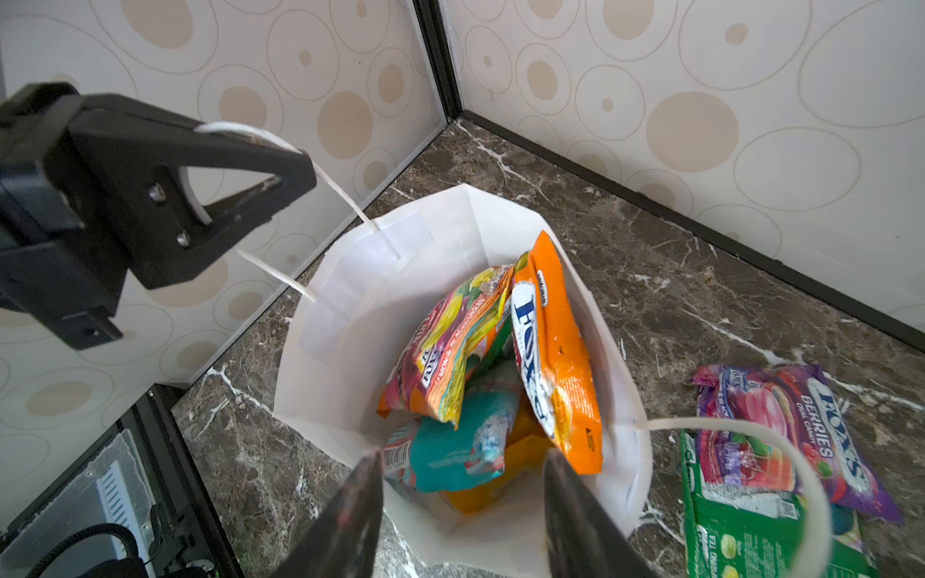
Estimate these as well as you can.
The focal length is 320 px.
[request] Which edge of the photo, left or right, is the purple packet @ x=801, y=430 nearer to?
[reply] right
[request] If the image were cropped to keep only x >= width / 2, would the purple packet @ x=801, y=430 be cut out?
[reply] no
[request] Which sits closer to the frame's right border: the teal packet @ x=451, y=451 or the green packet @ x=750, y=541?
[reply] the green packet
[request] Suppose the teal packet @ x=451, y=451 is rotated so it points at the green packet @ x=750, y=541. Does it then point right or left in the camera's view?
[reply] right
